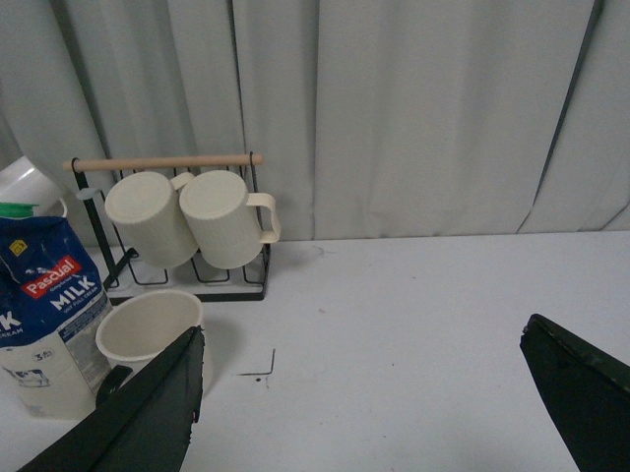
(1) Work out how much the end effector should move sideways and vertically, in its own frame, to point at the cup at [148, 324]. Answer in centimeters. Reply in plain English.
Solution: To center the cup at [148, 324] on the tool axis, the gripper moves 18cm left and 21cm down.
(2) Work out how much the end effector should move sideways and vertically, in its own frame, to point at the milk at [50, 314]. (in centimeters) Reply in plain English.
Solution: In the tool frame, pointing the fingers straight at the milk at [50, 314] calls for a shift of 22cm left and 14cm down.
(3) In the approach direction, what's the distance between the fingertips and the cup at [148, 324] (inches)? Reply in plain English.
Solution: The cup at [148, 324] lies ahead of the gripper tips, along the gripper axis, by 9in.
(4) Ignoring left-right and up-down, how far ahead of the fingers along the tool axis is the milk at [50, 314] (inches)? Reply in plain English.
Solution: The remaining forward travel before the fingers are even with the milk at [50, 314] is 7in.
